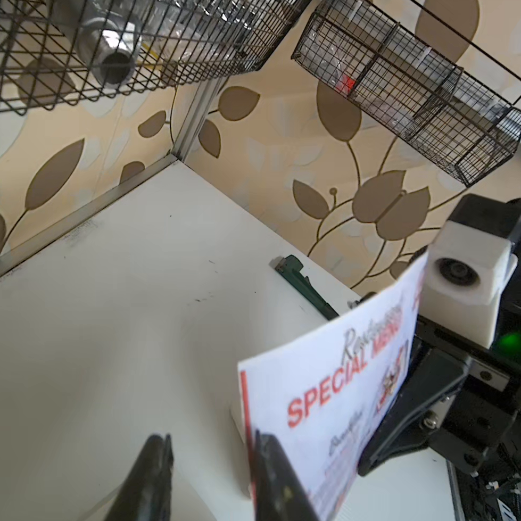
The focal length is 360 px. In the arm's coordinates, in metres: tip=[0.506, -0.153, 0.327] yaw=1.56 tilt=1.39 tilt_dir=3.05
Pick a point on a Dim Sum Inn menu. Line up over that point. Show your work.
Dim Sum Inn menu: at (319, 388)
Going straight down, the gripper lands at: (213, 451)
Offset right in the picture ≈ 0.031 m
Offset up in the picture ≈ 0.018 m
Picture right, in the arm's axes = (cos(yaw), sin(yaw)) = (cos(1.56), sin(1.56)) = (0.011, 1.000)
Picture up, in the arm's axes = (-sin(yaw), cos(yaw)) = (-1.000, 0.011)
Move = offset right * picture right + offset up * picture up = 0.031 * (0.011, 1.000) + 0.018 * (-1.000, 0.011) = (-0.018, 0.031) m
New position = tip + move = (0.506, -0.153) + (-0.018, 0.031) = (0.488, -0.122) m
Length of the move = sqrt((-0.018)^2 + 0.031^2) = 0.036 m
Lined up to begin with (within 0.02 m)? 0.036 >= 0.02, so no
